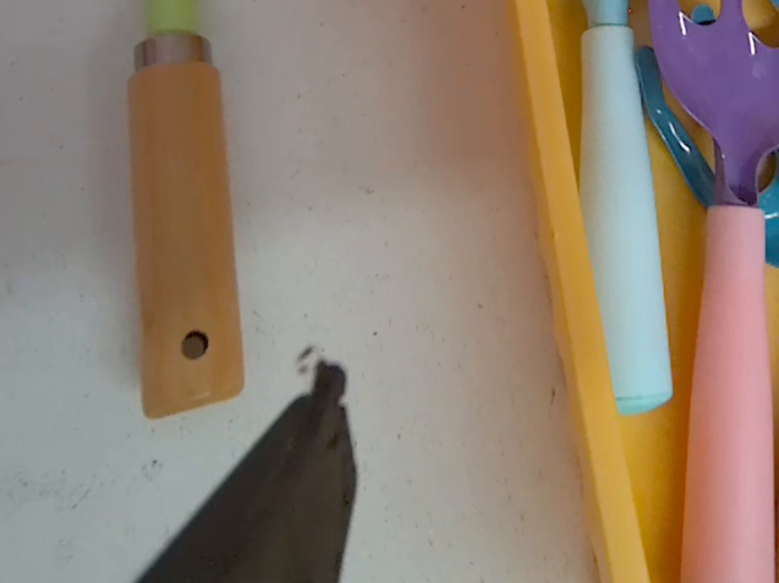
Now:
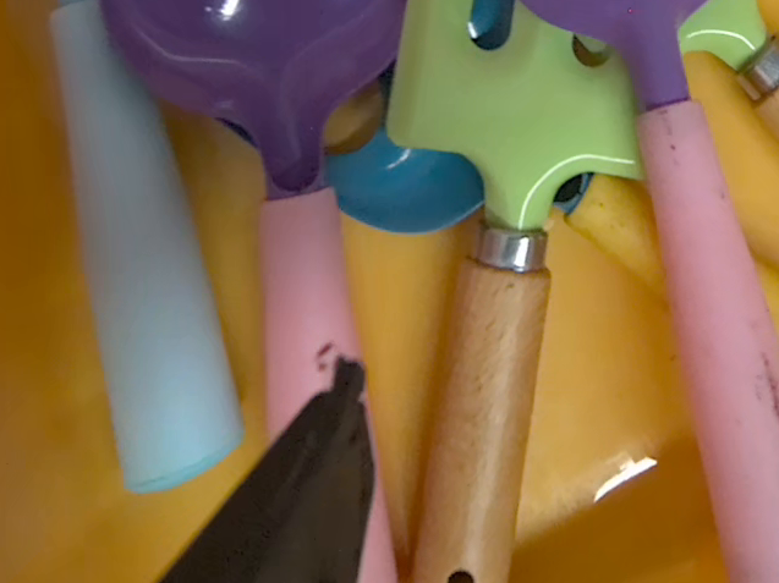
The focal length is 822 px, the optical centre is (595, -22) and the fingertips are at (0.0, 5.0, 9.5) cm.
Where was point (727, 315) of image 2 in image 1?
out of view
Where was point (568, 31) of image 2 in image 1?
out of view
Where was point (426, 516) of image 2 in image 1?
out of view
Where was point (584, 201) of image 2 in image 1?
out of view
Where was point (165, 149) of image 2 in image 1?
[647, 149]
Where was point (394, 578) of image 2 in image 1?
[773, 542]
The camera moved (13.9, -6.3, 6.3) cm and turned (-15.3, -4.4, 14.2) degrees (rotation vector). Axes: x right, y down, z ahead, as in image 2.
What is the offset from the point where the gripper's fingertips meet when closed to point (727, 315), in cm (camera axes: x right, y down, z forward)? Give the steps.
Same point in image 1: out of view, so can't triangulate
Depth ≈ 18.6 cm
Right of the camera ≈ 3.0 cm
Down from the camera ≈ 7.2 cm
From the fingertips = (right, down, depth) - fingertips = (3.0, 7.2, 18.6) - (0.0, 5.0, 9.5) = (3.0, 2.2, 9.1) cm
Between the fingers? no
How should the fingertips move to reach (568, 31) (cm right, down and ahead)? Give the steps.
Same point in image 1: out of view, so can't triangulate
Depth ≈ 21.0 cm
Right of the camera = (x - centre x) × depth / focal length = (568 - 595) × 21.0 / 822 = -0.7 cm
Down from the camera = (y - centre y) × depth / focal length = (31 - (-22)) × 21.0 / 822 = 1.4 cm
From the fingertips = (right, down, depth) - fingertips = (-0.7, 1.4, 21.0) - (0.0, 5.0, 9.5) = (-0.7, -3.6, 11.5) cm
Between the fingers? no
